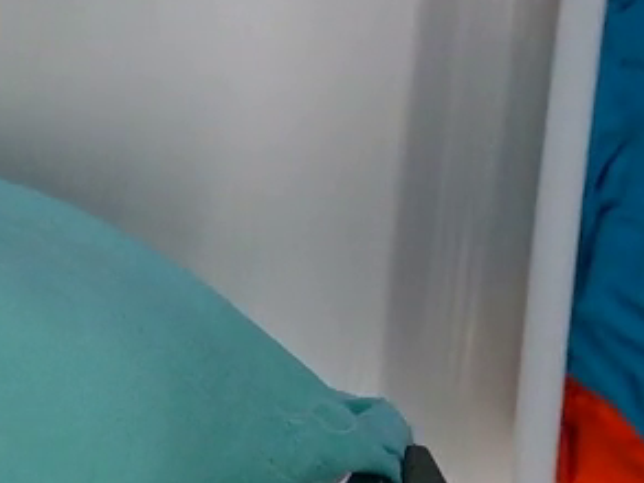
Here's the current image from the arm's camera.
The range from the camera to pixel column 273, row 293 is 34.4cm.
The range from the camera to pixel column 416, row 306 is 35.0cm.
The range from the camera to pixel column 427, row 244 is 35.3cm.
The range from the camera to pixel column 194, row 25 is 35.1cm.
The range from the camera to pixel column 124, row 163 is 34.3cm.
